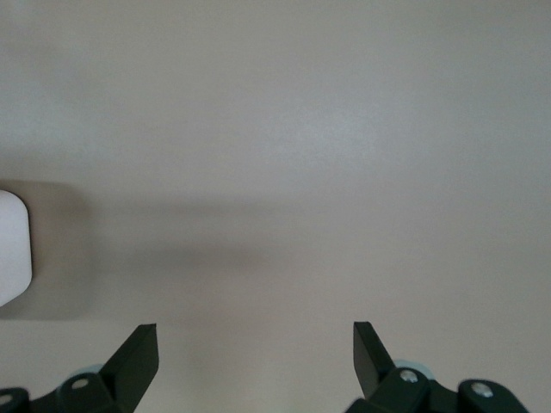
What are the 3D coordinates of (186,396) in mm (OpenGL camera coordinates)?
(-177, -367, -642)

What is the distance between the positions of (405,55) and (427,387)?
1.892 feet

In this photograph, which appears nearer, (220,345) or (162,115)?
(162,115)

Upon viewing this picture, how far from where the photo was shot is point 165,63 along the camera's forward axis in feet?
1.839

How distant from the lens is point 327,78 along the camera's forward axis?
56.2 centimetres

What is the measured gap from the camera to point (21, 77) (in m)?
0.564

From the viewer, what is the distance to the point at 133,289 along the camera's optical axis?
61.4cm

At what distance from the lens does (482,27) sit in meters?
0.548

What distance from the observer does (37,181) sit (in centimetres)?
58.8

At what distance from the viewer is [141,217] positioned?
1.955 ft

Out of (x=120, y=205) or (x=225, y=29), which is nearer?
(x=225, y=29)

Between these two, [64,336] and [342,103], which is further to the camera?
[64,336]

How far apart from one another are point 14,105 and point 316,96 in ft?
1.711

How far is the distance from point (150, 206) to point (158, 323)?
221 millimetres

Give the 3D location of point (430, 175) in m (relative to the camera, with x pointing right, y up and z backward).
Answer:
(0.269, 0.056, -0.583)

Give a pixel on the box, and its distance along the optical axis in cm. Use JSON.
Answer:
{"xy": [13, 245], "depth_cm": 54.1}

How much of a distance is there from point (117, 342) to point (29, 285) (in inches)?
7.61

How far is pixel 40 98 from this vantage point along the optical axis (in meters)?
0.569
